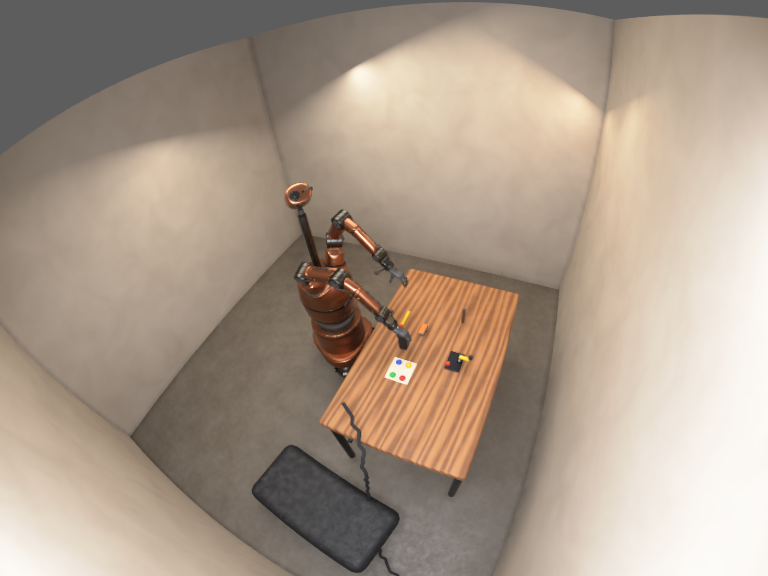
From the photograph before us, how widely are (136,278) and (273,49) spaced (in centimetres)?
245.7

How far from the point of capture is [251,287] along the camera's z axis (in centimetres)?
360.3

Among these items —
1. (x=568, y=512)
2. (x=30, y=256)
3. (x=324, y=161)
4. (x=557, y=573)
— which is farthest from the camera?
(x=324, y=161)

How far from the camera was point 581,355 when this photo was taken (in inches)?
63.76

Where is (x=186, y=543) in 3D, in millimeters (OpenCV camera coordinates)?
(-937, 1212, 1044)

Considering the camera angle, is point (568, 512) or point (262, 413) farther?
point (262, 413)

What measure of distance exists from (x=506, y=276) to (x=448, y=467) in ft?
7.649

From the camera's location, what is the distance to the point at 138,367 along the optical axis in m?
2.368

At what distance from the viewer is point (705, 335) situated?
1.621 feet

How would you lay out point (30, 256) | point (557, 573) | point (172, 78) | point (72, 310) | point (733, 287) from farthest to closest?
1. point (172, 78)
2. point (72, 310)
3. point (30, 256)
4. point (557, 573)
5. point (733, 287)

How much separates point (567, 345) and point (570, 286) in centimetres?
65.9

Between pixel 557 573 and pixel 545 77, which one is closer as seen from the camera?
pixel 557 573

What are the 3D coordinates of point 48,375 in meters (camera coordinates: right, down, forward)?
(-2.499, 0.652, 1.501)

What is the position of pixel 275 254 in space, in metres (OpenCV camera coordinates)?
(-1.318, -0.407, 3.875)

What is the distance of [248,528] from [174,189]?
2.761 m

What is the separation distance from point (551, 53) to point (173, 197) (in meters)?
3.189

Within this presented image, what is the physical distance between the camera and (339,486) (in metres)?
1.840

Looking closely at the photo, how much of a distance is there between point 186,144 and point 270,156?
1118mm

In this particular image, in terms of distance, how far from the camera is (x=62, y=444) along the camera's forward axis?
2.929 feet

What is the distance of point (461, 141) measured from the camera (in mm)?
2528

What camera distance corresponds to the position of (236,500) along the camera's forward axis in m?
1.942

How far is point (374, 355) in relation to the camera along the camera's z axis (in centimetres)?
193.4

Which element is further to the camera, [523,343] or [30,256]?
[523,343]
